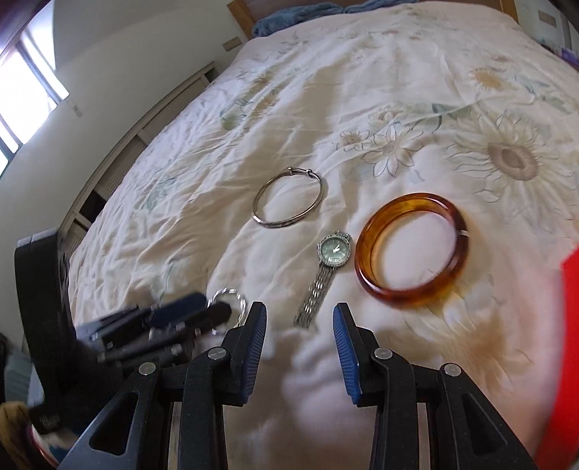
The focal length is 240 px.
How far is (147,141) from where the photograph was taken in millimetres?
1264

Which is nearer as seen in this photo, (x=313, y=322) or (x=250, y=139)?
(x=313, y=322)

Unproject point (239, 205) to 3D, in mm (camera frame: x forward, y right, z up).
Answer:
(229, -50, 29)

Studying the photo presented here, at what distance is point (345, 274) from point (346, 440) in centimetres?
10.4

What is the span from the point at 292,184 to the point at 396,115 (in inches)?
5.18

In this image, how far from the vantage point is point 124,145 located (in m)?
1.125

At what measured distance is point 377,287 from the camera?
126 millimetres

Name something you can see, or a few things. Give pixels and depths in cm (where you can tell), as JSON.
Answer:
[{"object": "window", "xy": [17, 83]}, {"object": "silver watch", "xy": [326, 269], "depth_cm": 15.8}, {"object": "amber bangle", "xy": [410, 250]}, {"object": "thin silver bangle", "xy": [289, 201]}, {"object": "low cabinet", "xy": [140, 140], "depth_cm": 123.3}]

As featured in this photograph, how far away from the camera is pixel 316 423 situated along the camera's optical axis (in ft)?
0.327

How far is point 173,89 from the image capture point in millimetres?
1339

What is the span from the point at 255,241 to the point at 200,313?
7.5cm

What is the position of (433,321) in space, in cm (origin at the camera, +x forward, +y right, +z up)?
(10.3, 7.7, -4.6)

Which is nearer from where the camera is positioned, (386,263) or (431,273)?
(431,273)

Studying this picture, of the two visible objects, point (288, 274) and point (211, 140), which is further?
point (211, 140)

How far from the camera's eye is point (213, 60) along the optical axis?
155.8cm

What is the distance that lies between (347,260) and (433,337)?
0.076 m

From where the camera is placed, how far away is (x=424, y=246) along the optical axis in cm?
12.7

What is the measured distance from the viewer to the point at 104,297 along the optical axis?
25.7cm
